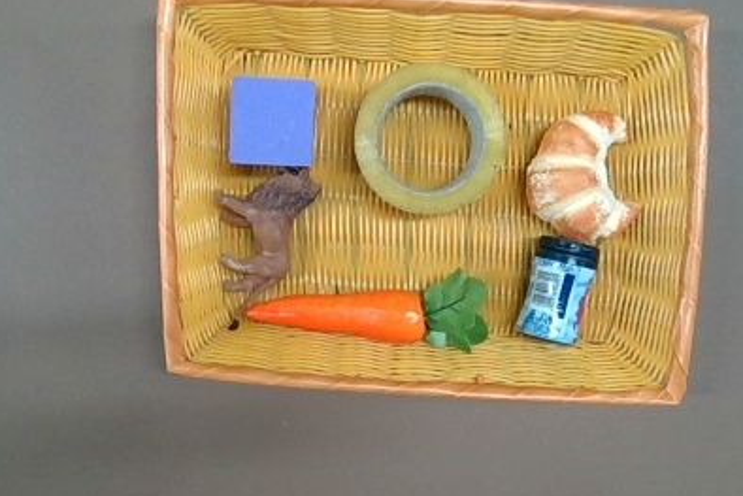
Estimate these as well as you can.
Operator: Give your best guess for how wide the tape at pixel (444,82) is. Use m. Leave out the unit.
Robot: 0.110
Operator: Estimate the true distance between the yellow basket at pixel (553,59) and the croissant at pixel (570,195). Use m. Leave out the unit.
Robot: 0.107
